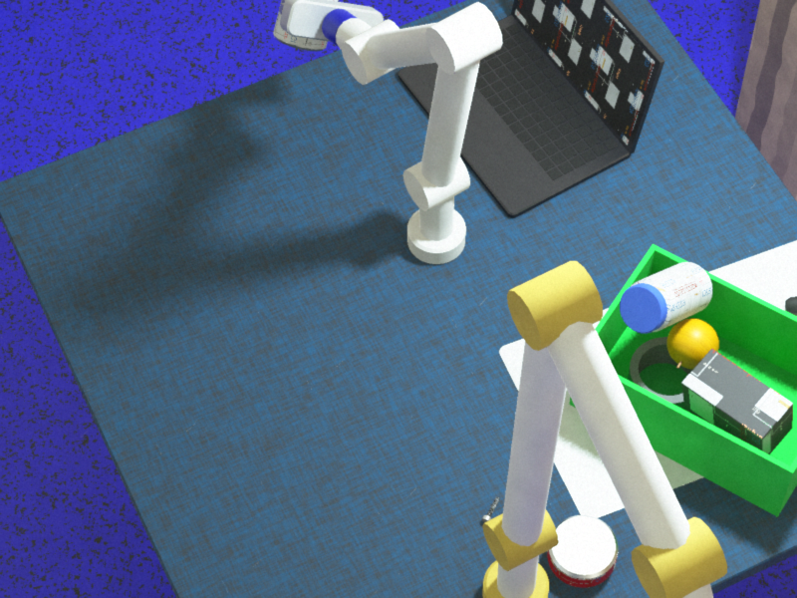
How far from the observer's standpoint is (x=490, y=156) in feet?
8.821

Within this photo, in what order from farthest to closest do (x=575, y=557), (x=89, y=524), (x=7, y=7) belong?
1. (x=7, y=7)
2. (x=89, y=524)
3. (x=575, y=557)

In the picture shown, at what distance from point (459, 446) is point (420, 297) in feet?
0.755

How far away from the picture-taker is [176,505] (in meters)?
2.421

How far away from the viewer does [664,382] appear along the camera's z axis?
98.48 inches

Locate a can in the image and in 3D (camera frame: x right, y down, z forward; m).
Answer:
[584, 551], at (0.226, 0.307, 2.341)

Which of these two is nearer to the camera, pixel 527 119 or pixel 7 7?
pixel 527 119

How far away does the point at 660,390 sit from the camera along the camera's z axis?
2.495m

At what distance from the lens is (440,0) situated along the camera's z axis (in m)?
3.754

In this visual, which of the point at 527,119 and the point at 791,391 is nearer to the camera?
the point at 791,391

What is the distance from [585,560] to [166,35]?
1.747 m

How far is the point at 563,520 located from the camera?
93.19 inches

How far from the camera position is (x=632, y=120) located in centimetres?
265.1

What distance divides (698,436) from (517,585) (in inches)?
11.76

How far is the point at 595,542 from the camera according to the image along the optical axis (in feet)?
7.701

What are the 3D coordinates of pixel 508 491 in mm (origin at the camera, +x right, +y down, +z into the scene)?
(119, 209, 2082)

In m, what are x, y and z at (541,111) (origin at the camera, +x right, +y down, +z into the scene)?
(0.203, -0.267, 2.729)

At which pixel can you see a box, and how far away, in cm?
(737, 403), 234.1 cm

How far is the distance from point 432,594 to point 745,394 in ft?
1.488
